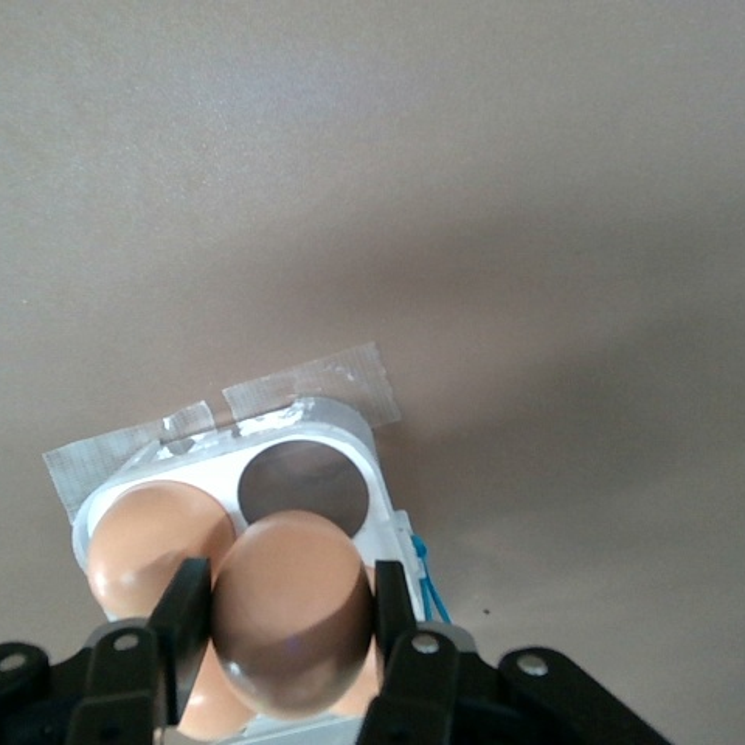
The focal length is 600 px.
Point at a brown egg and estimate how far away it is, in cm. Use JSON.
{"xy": [163, 523], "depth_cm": 17.8}
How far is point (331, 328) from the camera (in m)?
0.206
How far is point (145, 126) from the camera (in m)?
0.192
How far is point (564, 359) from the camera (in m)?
0.205
